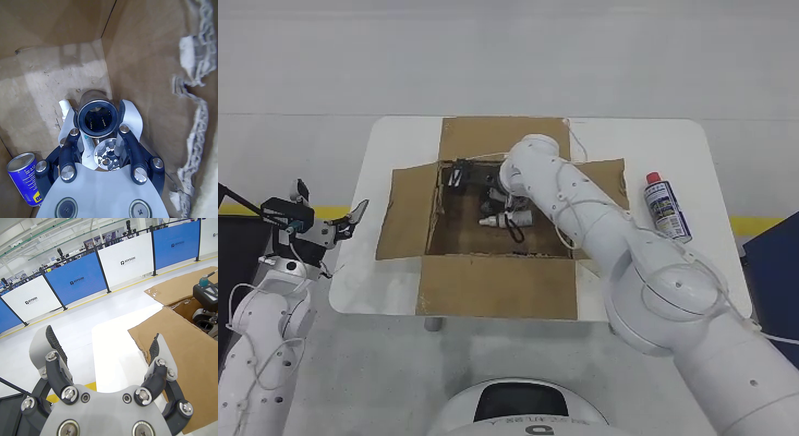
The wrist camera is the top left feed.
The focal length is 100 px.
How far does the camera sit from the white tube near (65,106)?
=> 0.162 metres
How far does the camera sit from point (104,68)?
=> 0.175 metres
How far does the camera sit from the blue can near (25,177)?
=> 0.155 metres
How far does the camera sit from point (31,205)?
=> 0.167 metres
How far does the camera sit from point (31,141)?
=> 0.181 metres
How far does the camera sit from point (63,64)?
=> 0.158 metres
